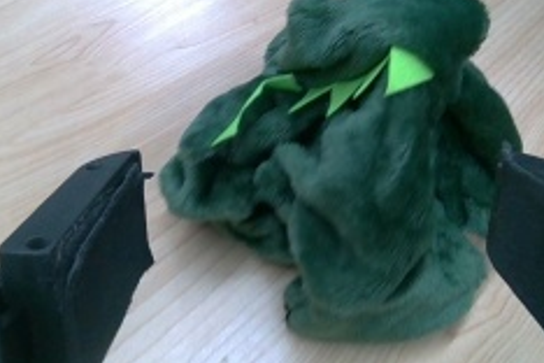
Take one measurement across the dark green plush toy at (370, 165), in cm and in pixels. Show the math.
True size ≈ 11.3 cm
Endpoints: (290, 264), (486, 24)
Size in pixels = √((486 − 290)² + (264 − 24)²) = 310 px
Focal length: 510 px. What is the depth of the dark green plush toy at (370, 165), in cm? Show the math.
Depth = focal length × true size / size in pixels = 510 × 11.3 / 310 = 18.6 cm
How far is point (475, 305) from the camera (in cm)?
23.3
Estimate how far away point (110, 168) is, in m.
0.089
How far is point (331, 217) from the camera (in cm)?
17.9
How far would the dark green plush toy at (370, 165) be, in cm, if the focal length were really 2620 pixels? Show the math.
Depth = focal length × true size / size in pixels = 2620 × 11.3 / 310 = 95.5 cm
